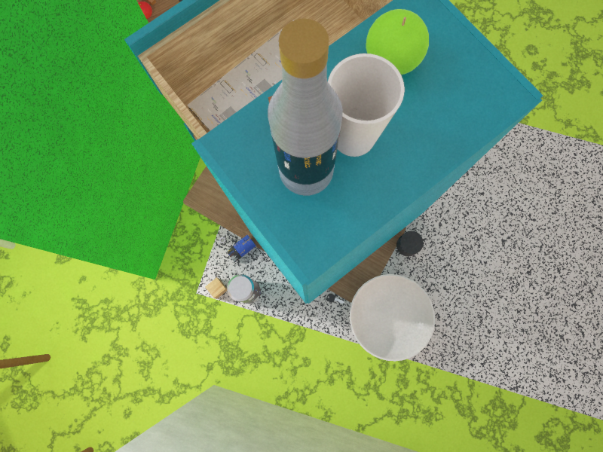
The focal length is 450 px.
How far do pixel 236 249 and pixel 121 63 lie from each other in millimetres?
553

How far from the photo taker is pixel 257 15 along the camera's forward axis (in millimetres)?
638

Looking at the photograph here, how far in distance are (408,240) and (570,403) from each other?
0.48 m

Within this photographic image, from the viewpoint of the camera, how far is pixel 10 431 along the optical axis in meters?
1.63

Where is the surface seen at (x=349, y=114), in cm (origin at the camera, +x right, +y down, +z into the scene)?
(5.3, -12.3, 49.2)

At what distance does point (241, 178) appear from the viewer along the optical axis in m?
0.49

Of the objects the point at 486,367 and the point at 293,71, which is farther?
the point at 486,367

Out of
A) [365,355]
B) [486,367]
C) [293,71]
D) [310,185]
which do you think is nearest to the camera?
[293,71]

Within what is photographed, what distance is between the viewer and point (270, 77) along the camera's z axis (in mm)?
644

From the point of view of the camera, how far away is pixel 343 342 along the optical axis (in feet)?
5.51

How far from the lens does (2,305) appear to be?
172.9 cm

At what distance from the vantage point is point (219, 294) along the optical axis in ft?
3.23

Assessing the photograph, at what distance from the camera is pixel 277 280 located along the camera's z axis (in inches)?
39.67

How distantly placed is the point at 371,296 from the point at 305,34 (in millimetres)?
785

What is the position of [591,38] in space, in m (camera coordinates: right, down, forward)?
(1.253, -0.813, 1.925)

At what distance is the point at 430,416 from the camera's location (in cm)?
161.9

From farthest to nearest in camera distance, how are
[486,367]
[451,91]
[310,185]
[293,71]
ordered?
1. [486,367]
2. [451,91]
3. [310,185]
4. [293,71]

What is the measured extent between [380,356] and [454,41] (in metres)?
0.64

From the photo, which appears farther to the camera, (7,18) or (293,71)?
(7,18)

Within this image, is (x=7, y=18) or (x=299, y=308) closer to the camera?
(x=7, y=18)

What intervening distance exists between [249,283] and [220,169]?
1.378ft

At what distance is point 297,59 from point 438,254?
2.724ft

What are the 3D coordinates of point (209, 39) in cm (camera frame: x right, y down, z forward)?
(-12.6, -25.7, 61.4)
